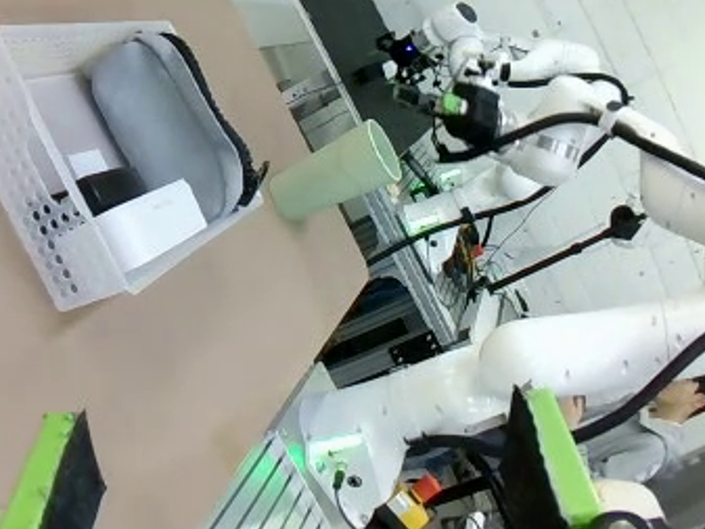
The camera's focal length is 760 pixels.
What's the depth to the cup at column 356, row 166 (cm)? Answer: Around 95.3 cm
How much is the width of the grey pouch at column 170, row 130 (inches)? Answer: Around 3.9 in
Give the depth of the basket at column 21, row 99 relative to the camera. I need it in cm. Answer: Around 51.5 cm
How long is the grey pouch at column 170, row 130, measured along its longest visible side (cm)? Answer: Around 18.5 cm
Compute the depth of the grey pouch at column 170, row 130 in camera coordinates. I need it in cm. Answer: Around 70.1 cm
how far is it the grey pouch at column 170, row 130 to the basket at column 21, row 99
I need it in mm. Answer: Around 207 mm
